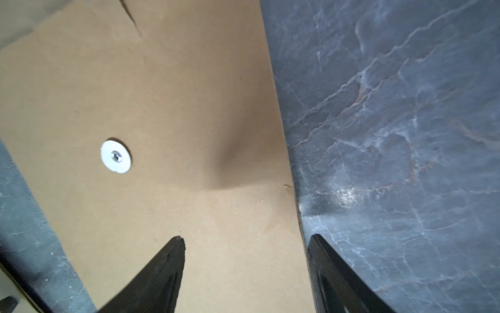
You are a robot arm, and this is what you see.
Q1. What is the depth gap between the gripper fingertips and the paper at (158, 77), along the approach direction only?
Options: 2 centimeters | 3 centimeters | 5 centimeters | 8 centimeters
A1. 5 centimeters

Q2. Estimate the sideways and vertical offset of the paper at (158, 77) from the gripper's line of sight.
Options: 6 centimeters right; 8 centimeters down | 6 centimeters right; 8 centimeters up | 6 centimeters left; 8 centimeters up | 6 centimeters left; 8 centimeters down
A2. 6 centimeters left; 8 centimeters up

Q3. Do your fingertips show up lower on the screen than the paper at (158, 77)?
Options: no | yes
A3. yes

